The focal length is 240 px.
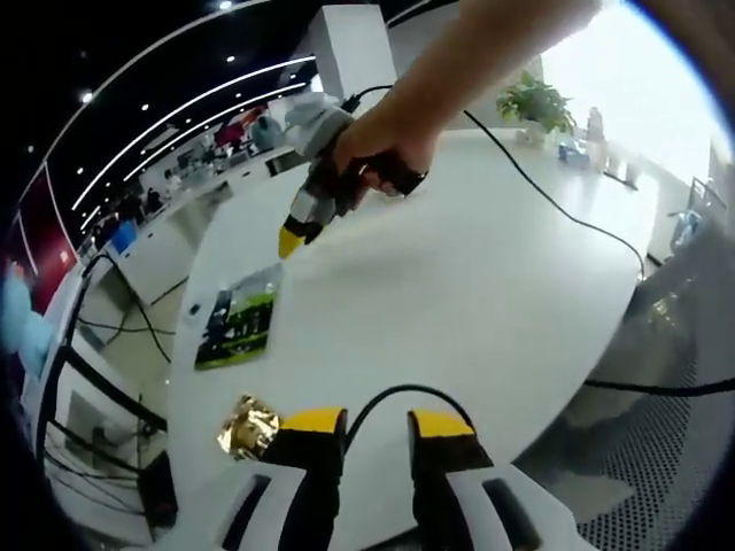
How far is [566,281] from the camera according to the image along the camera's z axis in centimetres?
21.6

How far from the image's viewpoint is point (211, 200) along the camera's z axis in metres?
2.597

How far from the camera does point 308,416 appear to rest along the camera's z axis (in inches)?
3.83

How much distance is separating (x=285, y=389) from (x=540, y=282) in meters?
0.278

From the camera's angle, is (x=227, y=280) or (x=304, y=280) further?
(x=227, y=280)

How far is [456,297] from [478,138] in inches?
40.56

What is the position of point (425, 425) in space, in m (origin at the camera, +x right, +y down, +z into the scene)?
(0.020, 0.053, 0.092)

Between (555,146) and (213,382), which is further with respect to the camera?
(555,146)

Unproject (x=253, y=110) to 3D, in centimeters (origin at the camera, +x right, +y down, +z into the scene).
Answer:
(-264.2, -396.0, 341.5)

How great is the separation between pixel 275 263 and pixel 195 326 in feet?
0.516

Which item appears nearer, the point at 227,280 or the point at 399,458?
the point at 399,458

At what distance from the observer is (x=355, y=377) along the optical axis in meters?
0.193

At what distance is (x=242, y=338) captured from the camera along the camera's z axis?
0.801 ft

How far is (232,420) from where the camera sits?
174 millimetres

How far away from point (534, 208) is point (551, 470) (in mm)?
394

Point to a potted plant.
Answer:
(534, 103)

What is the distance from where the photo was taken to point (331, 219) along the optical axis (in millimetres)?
258

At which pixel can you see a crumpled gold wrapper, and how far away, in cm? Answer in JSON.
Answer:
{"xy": [247, 427], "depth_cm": 16.9}

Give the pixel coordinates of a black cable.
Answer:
[532, 183]

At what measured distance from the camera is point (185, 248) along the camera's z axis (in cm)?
196.3
